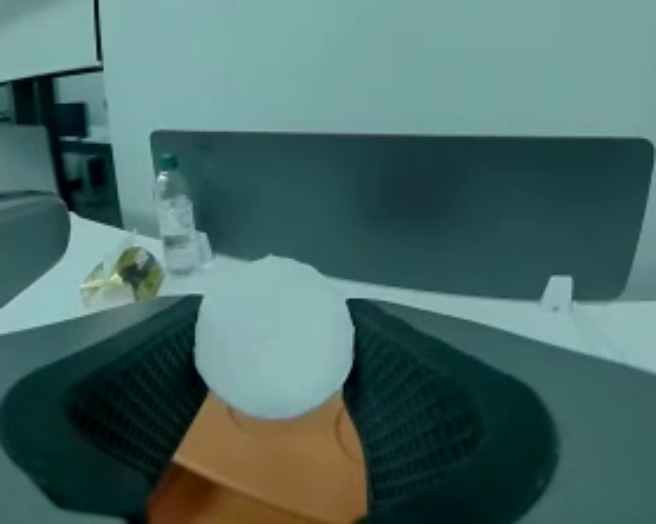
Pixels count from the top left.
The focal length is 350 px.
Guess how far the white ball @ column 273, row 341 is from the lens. 3.2 inches
